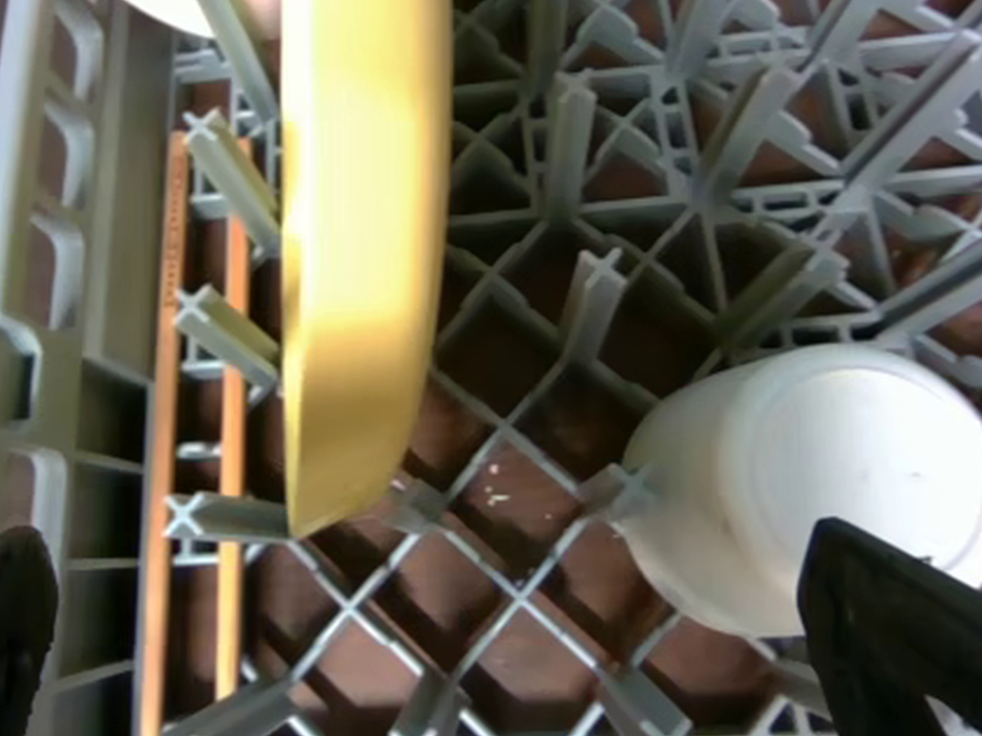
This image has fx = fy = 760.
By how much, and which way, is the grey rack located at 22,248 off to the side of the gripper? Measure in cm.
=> Left by 10.8 cm
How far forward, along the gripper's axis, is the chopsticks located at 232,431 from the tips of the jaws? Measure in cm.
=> 14.8 cm
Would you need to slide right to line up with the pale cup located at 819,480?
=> Yes
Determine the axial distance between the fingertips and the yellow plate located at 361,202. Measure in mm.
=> 35 mm
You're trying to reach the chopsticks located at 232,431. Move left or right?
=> Left
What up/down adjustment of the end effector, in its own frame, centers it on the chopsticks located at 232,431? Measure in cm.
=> Down by 7.4 cm
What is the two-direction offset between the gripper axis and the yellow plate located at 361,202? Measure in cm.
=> Left by 0.7 cm; up by 4.0 cm
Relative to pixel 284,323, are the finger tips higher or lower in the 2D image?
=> Lower
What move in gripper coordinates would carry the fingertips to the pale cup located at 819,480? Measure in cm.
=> Right by 8.2 cm; down by 2.2 cm; forward by 5.3 cm
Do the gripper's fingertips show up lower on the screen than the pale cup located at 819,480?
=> Yes
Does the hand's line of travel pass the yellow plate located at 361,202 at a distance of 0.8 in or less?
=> No
